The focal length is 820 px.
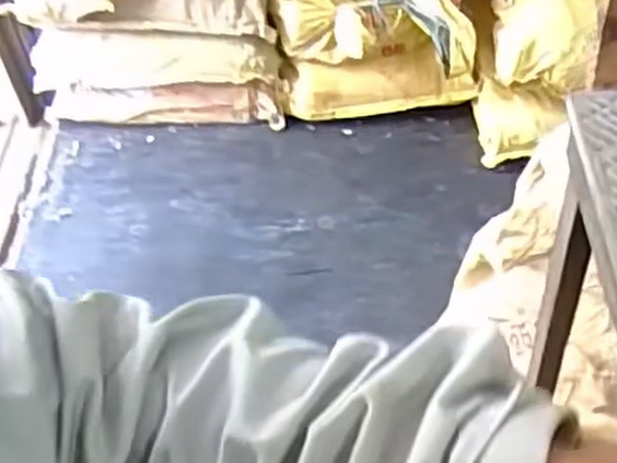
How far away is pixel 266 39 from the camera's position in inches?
70.14

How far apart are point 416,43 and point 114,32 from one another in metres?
0.61

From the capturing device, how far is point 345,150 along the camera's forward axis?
1.88 m

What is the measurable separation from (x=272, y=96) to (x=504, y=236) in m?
1.13

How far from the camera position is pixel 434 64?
69.11 inches

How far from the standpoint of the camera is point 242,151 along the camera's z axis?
1.90 metres

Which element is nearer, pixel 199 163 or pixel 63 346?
pixel 63 346

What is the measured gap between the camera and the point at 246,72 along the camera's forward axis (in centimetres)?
183.9

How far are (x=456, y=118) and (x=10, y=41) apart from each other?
3.084ft

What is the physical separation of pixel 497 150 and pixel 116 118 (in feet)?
2.81

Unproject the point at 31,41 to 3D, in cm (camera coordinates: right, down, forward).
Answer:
(-55.3, -38.4, 180.3)

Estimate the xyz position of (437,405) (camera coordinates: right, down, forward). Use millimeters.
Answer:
(39, 53, 244)

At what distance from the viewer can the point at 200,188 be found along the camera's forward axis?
5.878 feet

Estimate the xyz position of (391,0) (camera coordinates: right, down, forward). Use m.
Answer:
(0.173, -0.474, 1.709)

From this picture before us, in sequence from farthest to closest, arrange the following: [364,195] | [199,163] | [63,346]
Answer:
[199,163]
[364,195]
[63,346]

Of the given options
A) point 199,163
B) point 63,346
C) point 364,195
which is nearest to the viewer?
point 63,346

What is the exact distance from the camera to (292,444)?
0.854 feet

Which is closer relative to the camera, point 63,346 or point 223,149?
point 63,346

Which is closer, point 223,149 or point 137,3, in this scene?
point 137,3

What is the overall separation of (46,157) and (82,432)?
1.86 metres

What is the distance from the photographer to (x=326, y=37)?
174.6 cm

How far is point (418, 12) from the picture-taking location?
1713 millimetres

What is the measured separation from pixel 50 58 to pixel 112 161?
23.7 cm
